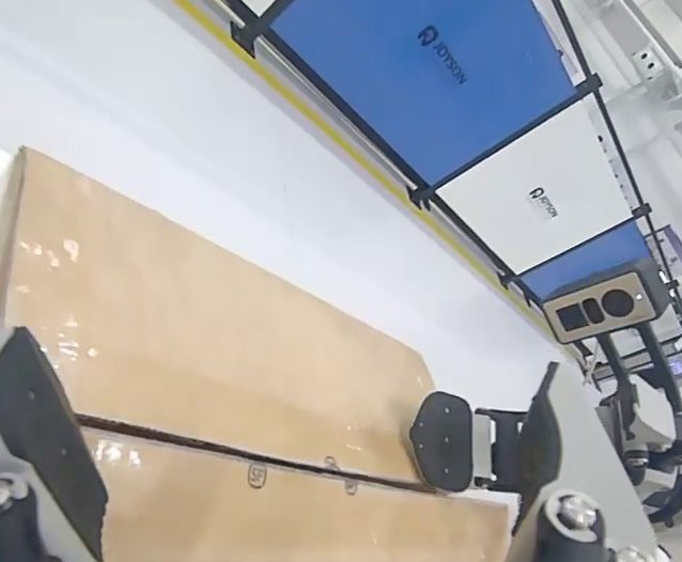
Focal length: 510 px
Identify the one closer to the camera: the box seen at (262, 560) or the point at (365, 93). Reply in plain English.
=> Of the box seen at (262, 560) and the point at (365, 93), the shallower in depth is the box seen at (262, 560).
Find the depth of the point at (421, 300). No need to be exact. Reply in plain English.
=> In camera coordinates, the point at (421, 300) has a depth of 2.8 m.
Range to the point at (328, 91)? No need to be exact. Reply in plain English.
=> Measured from the camera, the point at (328, 91) is 2.7 m away.
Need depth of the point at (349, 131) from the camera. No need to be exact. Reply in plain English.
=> The z-distance from the camera to the point at (349, 131) is 3.0 m.
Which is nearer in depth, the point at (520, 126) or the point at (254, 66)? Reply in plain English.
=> Between the point at (520, 126) and the point at (254, 66), the one that comes first in depth is the point at (254, 66).
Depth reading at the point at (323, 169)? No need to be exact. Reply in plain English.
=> The depth of the point at (323, 169) is 2.5 m.
